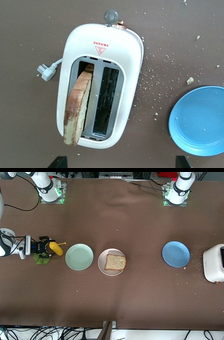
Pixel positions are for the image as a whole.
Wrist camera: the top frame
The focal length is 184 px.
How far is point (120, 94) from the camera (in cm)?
30.6
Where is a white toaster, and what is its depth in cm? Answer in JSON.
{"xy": [100, 85], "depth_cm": 30.7}
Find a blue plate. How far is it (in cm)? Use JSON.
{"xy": [208, 120], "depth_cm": 48.2}
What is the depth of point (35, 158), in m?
0.55
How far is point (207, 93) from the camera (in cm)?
45.4
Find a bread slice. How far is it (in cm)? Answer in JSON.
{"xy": [76, 110], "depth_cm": 24.5}
